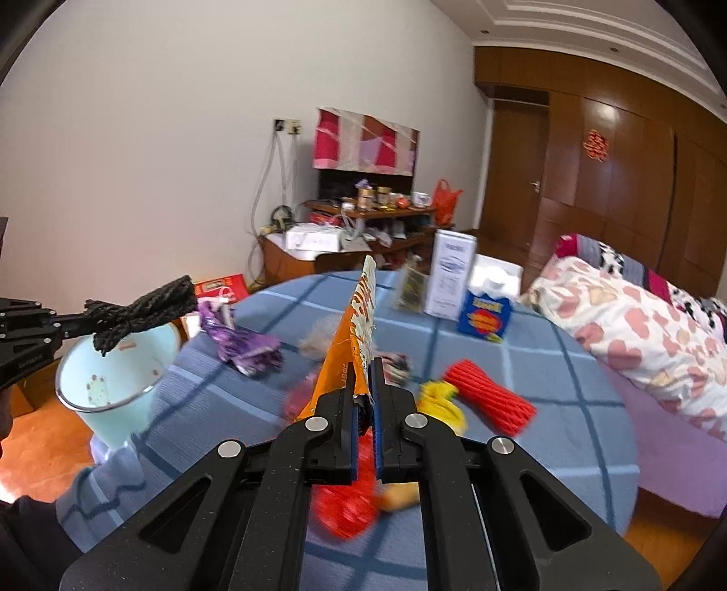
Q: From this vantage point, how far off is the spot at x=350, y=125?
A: 142.8 cm
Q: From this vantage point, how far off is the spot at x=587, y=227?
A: 227.8 cm
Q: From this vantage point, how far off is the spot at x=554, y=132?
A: 219.3 cm
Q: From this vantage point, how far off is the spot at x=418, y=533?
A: 14.7 cm
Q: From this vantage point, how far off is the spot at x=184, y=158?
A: 104.5 cm
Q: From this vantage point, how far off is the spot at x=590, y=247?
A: 116.7 cm
